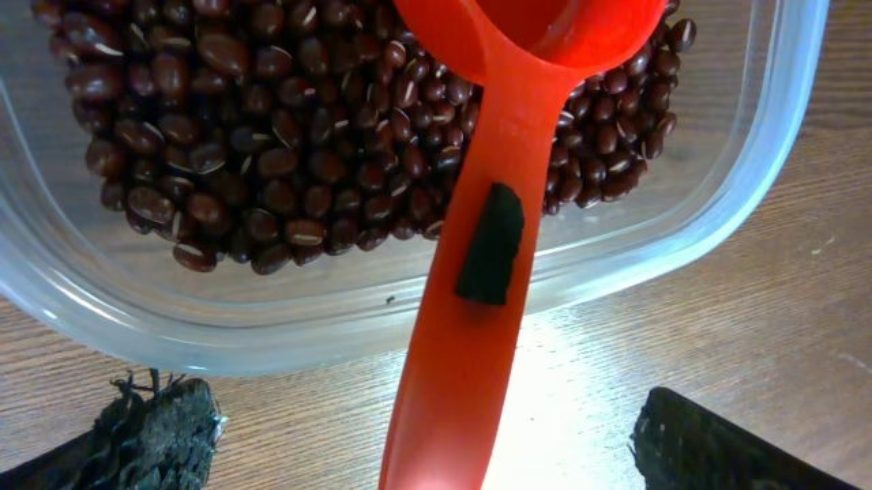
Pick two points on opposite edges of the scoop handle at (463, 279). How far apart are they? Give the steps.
Real size ≈ 1.6 cm
Opposite edges: (430, 272), (525, 294)
Size in pixels = √((525 − 430)² + (294 − 272)²) = 98 px
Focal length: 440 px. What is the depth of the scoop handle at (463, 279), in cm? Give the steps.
Depth = focal length × real size / size in pixels = 440 × 1.6 / 98 = 7.2 cm
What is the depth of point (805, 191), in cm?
22.1
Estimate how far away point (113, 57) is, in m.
0.075
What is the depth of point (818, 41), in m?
0.095
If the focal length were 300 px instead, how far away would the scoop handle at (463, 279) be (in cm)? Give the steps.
Depth = focal length × real size / size in pixels = 300 × 1.6 / 98 = 4.9 cm
